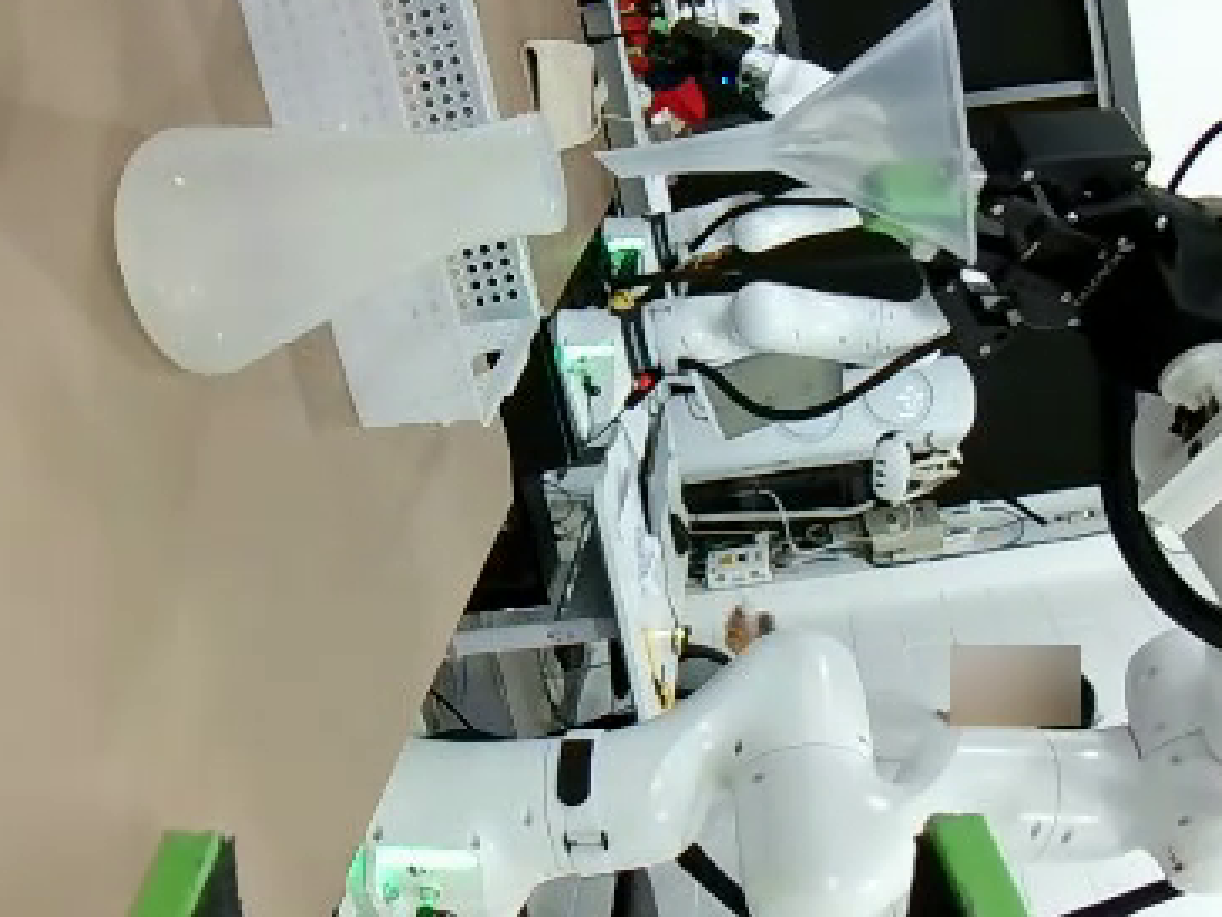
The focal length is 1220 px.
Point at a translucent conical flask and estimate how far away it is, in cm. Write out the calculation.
Pixel: (256, 233)
Edge pixels: (119, 253), (512, 238)
Apparent size = √((512 - 119)² + (253 - 238)²) = 393 px
Actual size ≈ 15.1 cm
Distance from the camera = focal length · actual size / apparent size = 1220 · 15.1 / 393 = 46.9 cm
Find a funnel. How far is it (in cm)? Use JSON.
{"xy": [874, 139], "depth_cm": 42.0}
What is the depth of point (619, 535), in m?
2.06
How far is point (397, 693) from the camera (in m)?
0.67
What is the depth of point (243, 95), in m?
0.57
